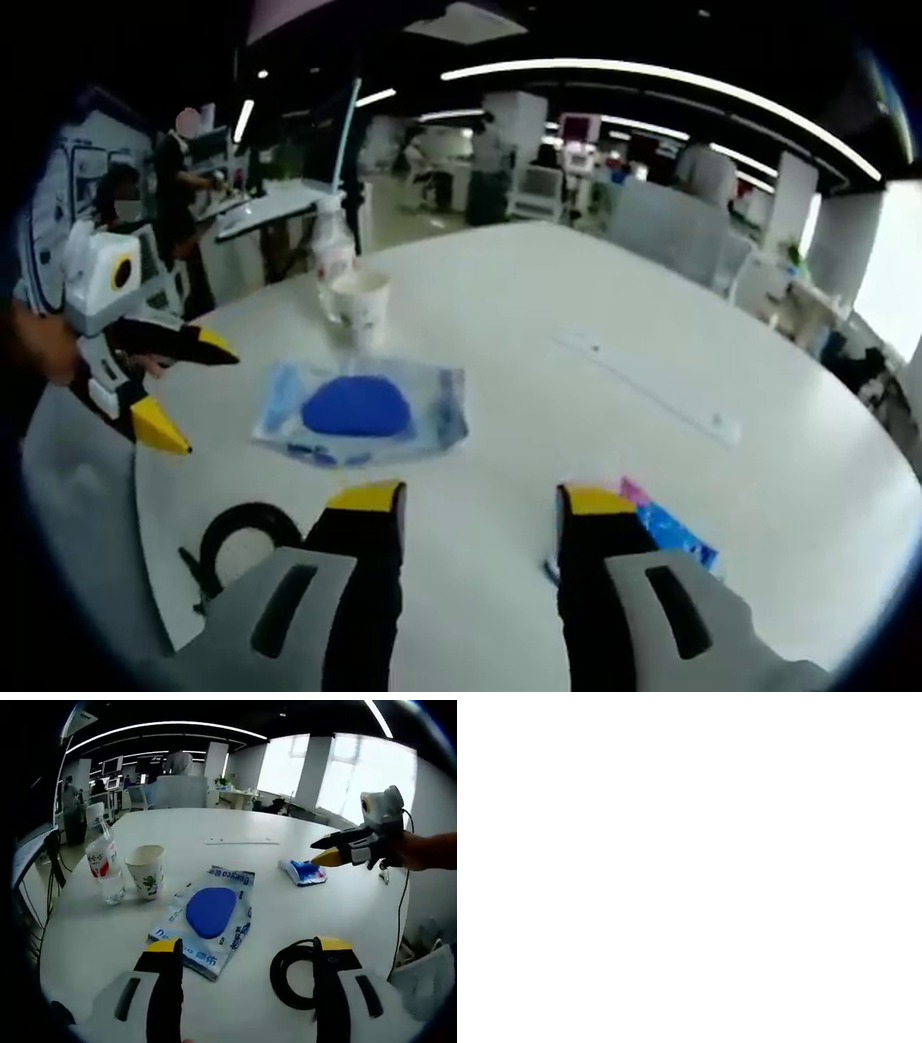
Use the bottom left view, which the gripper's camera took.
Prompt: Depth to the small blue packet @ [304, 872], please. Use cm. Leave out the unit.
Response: 39.5

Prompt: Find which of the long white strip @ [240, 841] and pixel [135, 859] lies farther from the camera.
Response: long white strip @ [240, 841]

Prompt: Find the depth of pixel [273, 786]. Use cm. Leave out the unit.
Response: 344.3

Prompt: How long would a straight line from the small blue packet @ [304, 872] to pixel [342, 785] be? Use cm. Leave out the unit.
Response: 265.7

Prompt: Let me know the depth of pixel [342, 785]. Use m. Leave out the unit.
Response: 1.849

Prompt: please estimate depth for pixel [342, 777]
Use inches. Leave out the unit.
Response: 70.9

